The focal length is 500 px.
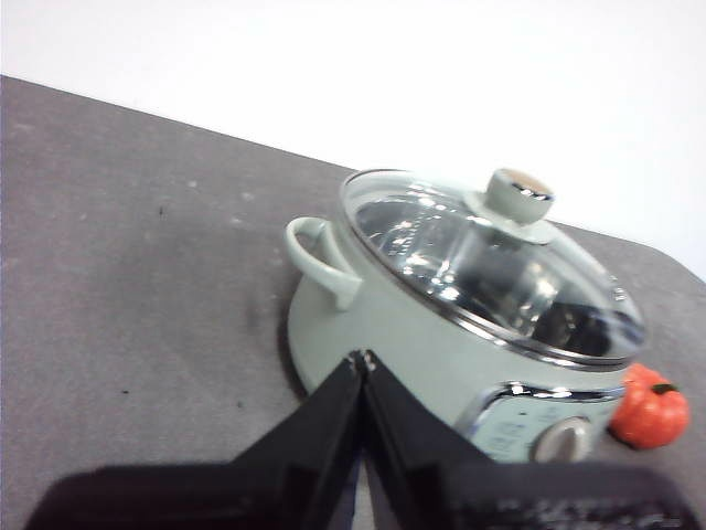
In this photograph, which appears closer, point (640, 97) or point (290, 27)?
point (290, 27)

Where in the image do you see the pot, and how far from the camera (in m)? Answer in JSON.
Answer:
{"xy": [407, 342], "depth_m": 0.287}

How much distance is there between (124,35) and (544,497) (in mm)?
791

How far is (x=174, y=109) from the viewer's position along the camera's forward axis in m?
0.755

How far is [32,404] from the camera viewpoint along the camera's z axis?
0.293 m

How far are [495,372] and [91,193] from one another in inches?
17.17

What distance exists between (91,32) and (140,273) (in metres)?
0.435

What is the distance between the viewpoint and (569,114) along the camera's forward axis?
908mm

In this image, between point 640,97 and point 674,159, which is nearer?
point 640,97

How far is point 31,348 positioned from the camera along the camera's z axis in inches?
12.80

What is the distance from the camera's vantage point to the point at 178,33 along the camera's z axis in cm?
69.7

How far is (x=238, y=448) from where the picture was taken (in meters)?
0.318

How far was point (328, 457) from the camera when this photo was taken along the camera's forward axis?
81mm

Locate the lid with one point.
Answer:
(487,266)

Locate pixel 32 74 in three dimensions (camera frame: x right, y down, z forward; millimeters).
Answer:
(-447, -260, 683)

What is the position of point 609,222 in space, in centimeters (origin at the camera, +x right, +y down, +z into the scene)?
(53.3, -9.3, 108.0)

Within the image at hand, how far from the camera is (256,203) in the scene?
0.621m

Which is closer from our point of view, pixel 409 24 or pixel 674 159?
pixel 409 24

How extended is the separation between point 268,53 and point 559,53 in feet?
1.568
